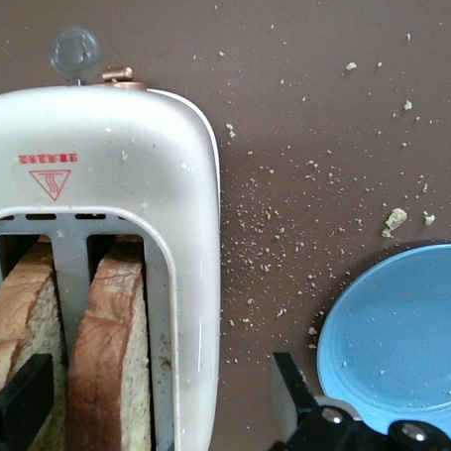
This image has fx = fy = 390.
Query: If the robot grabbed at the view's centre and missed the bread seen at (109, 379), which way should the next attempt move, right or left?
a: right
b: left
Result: b
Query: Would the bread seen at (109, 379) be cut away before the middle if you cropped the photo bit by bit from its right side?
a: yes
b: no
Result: b
